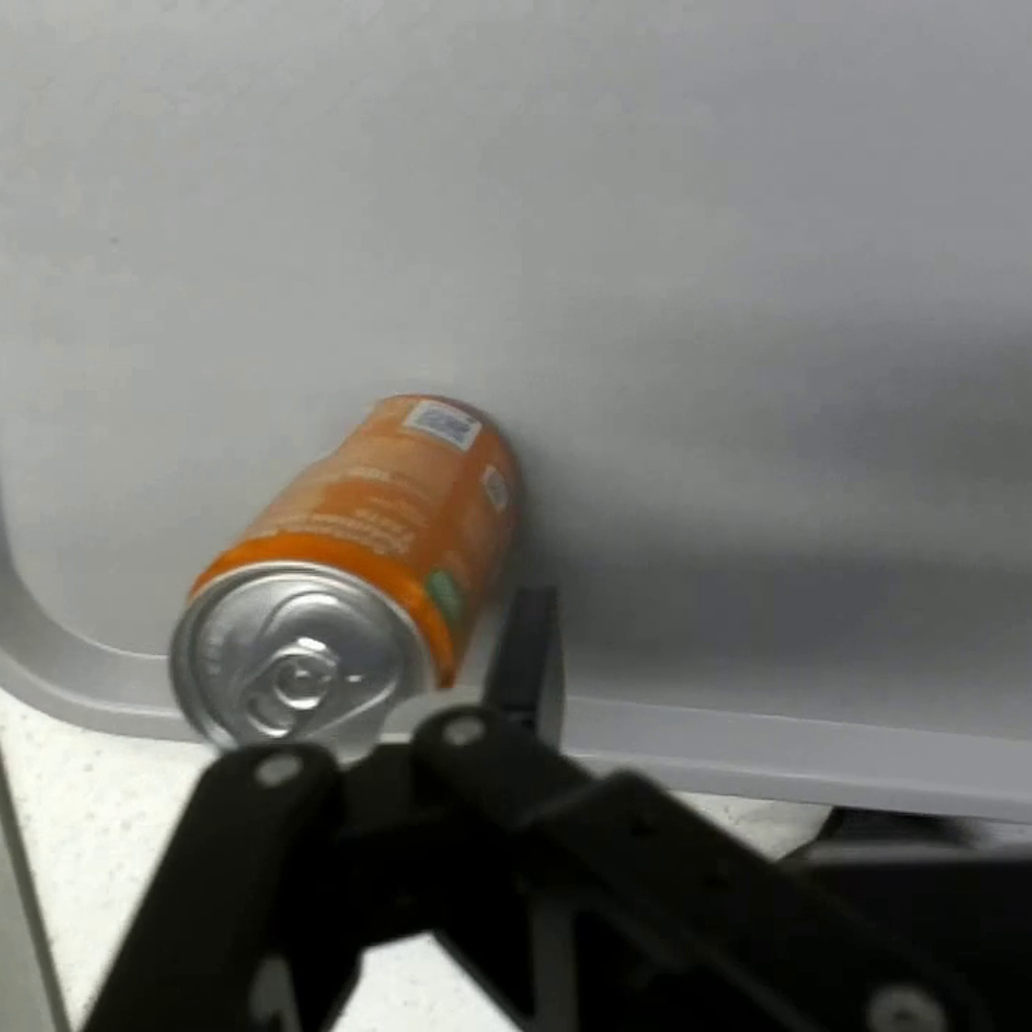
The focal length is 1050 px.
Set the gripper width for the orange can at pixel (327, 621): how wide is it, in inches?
2.2in

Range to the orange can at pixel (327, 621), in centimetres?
20.5cm

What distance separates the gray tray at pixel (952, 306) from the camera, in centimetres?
27.9cm

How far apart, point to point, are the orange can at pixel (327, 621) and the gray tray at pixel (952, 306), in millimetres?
179mm

